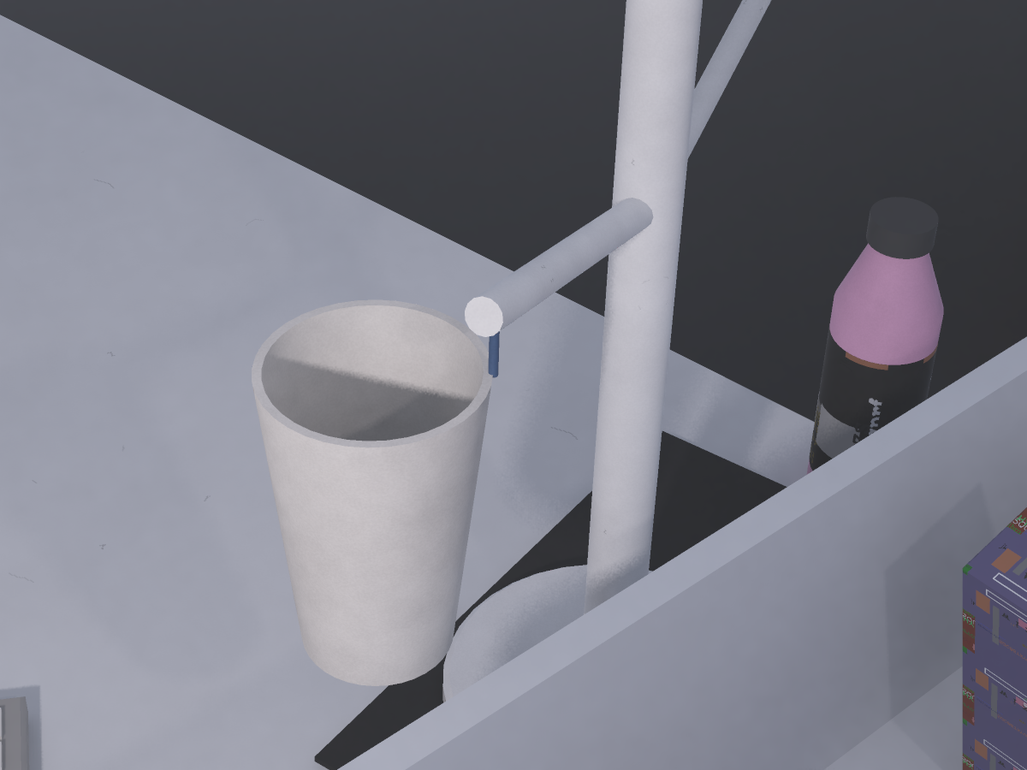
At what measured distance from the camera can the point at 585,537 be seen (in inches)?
38.10

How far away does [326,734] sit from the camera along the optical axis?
0.870m

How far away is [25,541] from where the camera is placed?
3.147ft

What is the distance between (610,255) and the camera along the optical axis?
0.741 m

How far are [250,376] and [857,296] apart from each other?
0.327 metres

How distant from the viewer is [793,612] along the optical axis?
762mm

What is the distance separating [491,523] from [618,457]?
0.200m

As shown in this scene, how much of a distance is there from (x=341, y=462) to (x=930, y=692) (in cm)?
38.6

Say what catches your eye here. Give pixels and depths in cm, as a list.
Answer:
- cup (374, 497): 61.3 cm

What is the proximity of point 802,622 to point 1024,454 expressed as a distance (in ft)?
0.442

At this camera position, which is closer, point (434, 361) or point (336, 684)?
point (434, 361)

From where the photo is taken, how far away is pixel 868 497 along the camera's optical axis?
75.8 cm

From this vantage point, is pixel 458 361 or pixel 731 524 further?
pixel 731 524

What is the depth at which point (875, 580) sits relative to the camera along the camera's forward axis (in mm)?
798

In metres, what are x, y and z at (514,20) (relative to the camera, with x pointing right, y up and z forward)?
(0.002, 0.505, 2.841)

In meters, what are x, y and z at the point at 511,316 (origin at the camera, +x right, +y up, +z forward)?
(-0.001, 0.020, 0.610)

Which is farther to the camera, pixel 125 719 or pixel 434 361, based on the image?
pixel 125 719

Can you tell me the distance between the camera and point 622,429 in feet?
2.558
